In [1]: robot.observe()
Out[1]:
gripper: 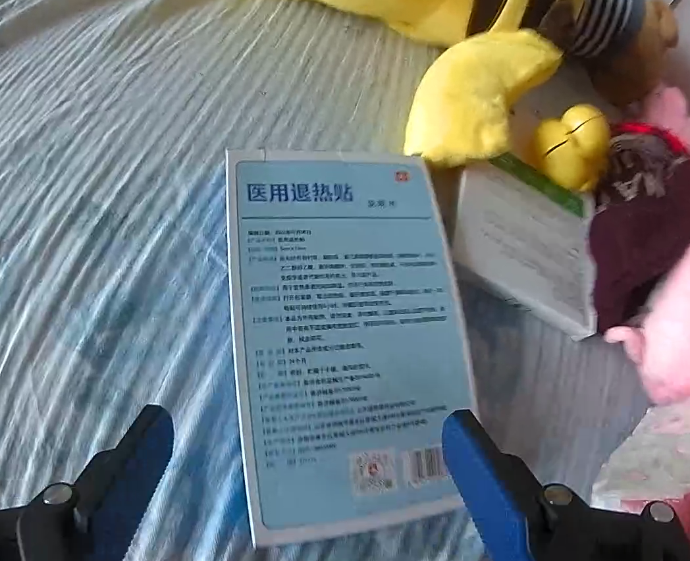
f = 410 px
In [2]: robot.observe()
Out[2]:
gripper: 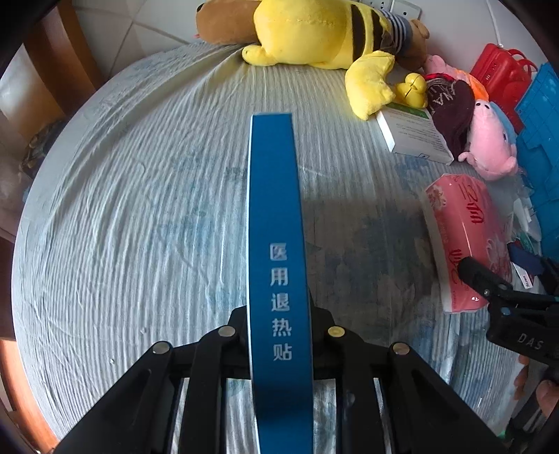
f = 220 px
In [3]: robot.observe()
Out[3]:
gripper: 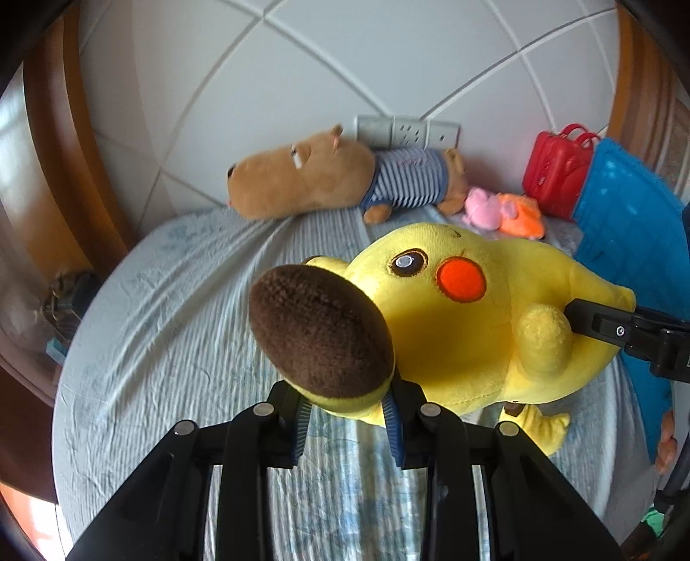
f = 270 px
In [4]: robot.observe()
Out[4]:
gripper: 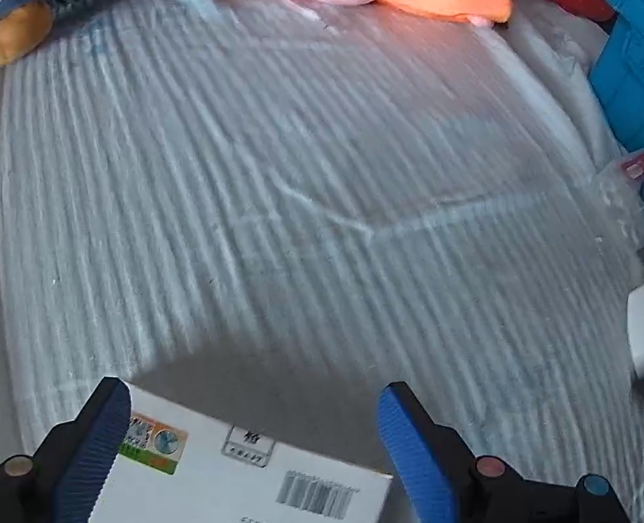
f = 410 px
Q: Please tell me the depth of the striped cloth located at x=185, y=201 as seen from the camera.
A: 6.8 inches
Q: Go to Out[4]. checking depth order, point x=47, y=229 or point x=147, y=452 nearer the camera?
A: Point x=147, y=452
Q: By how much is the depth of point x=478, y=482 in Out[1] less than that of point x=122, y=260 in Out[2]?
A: 3.0 inches
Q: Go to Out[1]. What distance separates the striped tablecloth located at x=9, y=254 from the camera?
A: 5.7 inches
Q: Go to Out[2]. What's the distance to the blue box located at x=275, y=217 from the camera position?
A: 2.9 inches
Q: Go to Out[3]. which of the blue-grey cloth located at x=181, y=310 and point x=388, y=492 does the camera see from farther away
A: The blue-grey cloth located at x=181, y=310
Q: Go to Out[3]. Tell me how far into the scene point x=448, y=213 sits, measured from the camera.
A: 20.9 inches
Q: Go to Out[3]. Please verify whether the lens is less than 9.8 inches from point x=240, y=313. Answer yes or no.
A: No
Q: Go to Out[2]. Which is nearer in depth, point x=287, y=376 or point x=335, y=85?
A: Point x=287, y=376
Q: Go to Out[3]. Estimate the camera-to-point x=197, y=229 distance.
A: 20.2 inches
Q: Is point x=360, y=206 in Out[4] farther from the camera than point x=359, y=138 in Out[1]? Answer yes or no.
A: No
